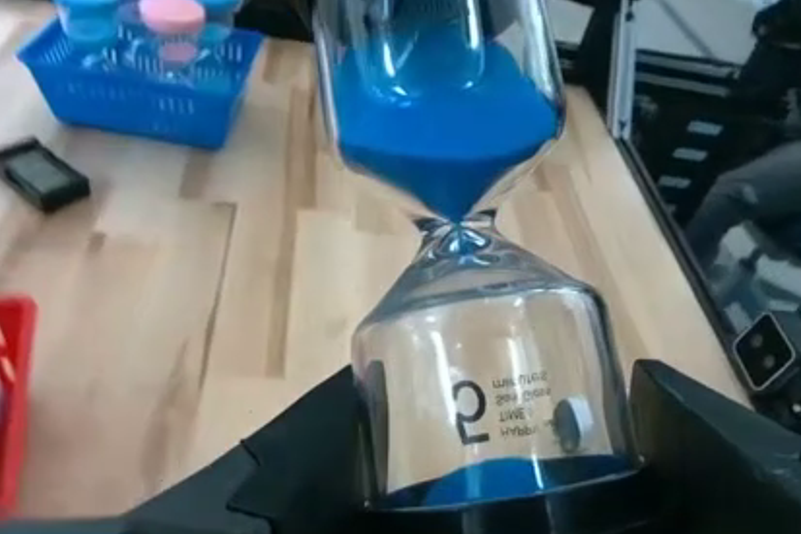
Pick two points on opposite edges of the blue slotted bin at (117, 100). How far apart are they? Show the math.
Actual span ≈ 14.4 cm
Edges: (36, 79), (241, 90)
Apparent span = √((241 − 36)² + (90 − 79)²) = 205 px
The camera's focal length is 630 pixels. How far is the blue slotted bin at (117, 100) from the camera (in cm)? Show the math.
Distance = focal length × actual span ÷ apparent span = 630 × 14.4 ÷ 205 = 44.3 cm
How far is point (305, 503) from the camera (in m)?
0.07
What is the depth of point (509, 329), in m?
0.08
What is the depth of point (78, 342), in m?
0.35
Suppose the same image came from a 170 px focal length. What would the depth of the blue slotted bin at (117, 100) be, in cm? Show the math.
Distance = focal length × actual span ÷ apparent span = 170 × 14.4 ÷ 205 = 11.9 cm
